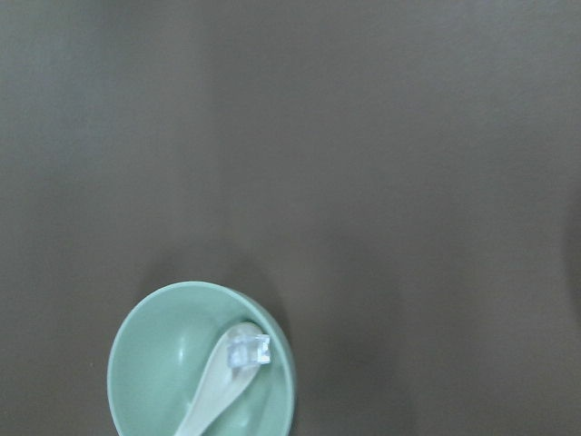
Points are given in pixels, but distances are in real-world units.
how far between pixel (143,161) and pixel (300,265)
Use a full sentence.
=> Pixel (143,161) and pixel (300,265) are 16.4 cm apart.
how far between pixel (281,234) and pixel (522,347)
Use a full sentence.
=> Pixel (281,234) and pixel (522,347) are 17.3 cm apart.
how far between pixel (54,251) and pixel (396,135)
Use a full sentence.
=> Pixel (54,251) and pixel (396,135) are 31.5 cm apart.
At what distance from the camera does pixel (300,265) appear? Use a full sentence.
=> The camera sees pixel (300,265) at a depth of 30.7 cm.
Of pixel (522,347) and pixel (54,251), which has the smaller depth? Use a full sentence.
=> Out of pixel (522,347) and pixel (54,251), closest to the camera is pixel (522,347).
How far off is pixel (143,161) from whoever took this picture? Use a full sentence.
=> Pixel (143,161) lies at roughly 35.8 cm from the camera.
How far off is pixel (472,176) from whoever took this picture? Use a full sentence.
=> The camera sees pixel (472,176) at a depth of 27.5 cm.
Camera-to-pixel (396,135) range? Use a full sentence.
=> The distance from the camera to pixel (396,135) is 29.3 cm.
